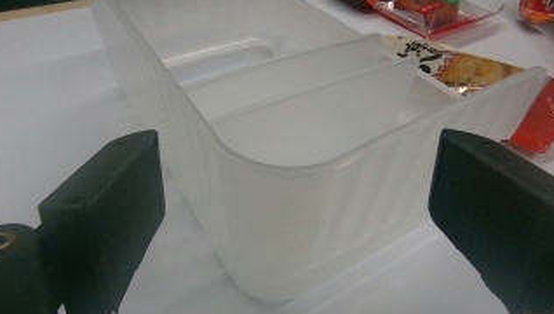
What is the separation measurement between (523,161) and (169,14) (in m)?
0.260

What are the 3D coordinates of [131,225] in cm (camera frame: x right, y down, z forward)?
(-3.3, 1.6, 8.6)

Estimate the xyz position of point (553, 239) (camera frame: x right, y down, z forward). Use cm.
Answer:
(5.2, 1.6, 7.1)

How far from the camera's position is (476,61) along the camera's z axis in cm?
28.6

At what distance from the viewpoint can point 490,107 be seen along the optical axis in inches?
5.09

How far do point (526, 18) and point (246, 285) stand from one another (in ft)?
1.311

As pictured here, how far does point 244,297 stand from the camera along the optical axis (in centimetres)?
16.3

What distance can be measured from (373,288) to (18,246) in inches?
5.62

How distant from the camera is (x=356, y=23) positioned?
37.7 centimetres

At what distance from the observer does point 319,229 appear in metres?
0.119

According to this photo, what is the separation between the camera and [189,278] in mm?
168

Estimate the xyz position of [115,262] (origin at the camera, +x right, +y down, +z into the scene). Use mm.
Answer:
(-34, 22, 78)

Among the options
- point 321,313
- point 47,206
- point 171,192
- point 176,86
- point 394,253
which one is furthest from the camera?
point 171,192

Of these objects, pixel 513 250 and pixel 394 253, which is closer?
pixel 513 250

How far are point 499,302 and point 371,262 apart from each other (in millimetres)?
57

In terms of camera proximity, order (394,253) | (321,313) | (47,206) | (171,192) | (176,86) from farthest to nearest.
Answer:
(171,192) → (394,253) → (321,313) → (176,86) → (47,206)

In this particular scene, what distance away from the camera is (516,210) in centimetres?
7.7

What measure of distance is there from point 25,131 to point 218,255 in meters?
0.161

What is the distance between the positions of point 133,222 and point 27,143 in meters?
0.189

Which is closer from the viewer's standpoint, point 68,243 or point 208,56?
point 68,243

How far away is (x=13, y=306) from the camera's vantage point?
5.3 centimetres

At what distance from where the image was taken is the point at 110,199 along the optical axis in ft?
0.248

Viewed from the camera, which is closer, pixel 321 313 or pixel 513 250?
pixel 513 250
